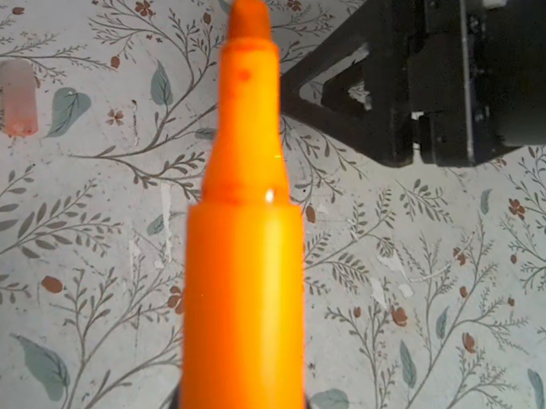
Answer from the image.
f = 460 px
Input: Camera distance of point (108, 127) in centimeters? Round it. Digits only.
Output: 25
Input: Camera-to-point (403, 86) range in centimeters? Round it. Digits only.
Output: 18
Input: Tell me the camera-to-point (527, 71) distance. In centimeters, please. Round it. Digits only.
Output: 17
